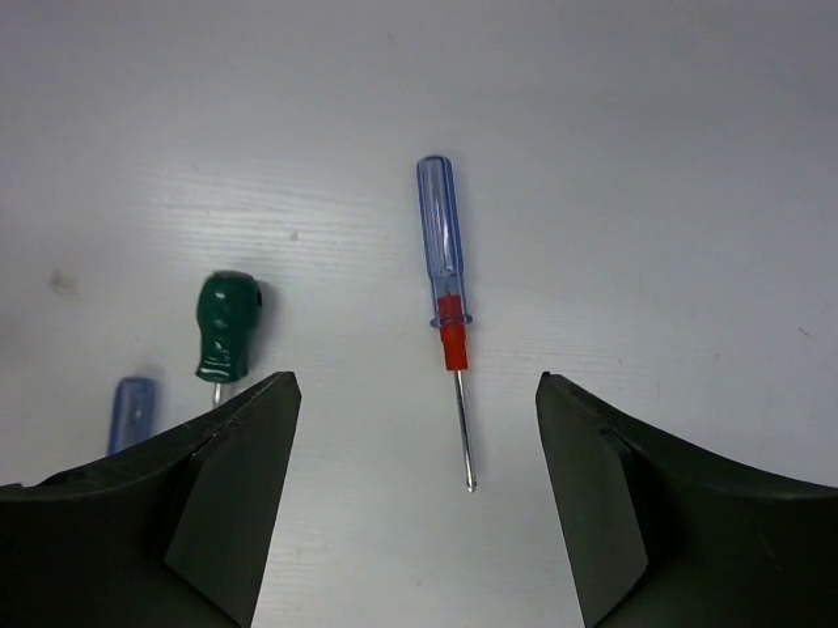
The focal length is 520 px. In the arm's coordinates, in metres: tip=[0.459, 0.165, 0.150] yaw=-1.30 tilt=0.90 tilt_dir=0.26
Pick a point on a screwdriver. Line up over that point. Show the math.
Screwdriver: pixel (435, 173)
Spot straight below the gripper: (415, 361)
Gap right in the image ~ 0.011 m
Gap up in the image ~ 0.104 m
Image right, in the arm's axes = (cos(yaw), sin(yaw)) = (cos(-1.30), sin(-1.30)) = (0.267, -0.964)
Image up, in the arm's axes = (-sin(yaw), cos(yaw)) = (0.964, 0.267)
Move = gap right * image right + gap up * image up = 0.011 * (0.267, -0.964) + 0.104 * (0.964, 0.267) = (0.103, 0.017) m
Target = tip + move = (0.459, 0.165) + (0.103, 0.017) = (0.562, 0.182) m
Length of the move = sqrt(0.103**2 + 0.017**2) = 0.104 m
Lined up before the move (within 0.02 m)? 0.104 >= 0.02, so no
